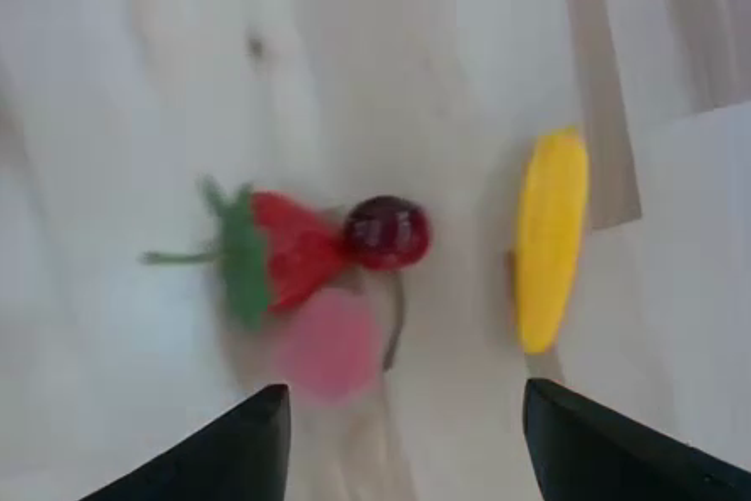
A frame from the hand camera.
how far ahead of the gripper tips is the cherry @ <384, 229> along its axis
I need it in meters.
Looks like 0.048 meters.
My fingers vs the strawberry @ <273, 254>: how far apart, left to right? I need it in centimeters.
3.0 centimeters left or so.
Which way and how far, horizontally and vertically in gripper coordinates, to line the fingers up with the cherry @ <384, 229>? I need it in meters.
It's 0.002 meters left and 0.026 meters up in the gripper's frame.
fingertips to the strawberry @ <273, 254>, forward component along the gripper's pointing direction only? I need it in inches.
Around 1.4 inches to go.
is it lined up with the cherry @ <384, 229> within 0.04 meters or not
Yes.
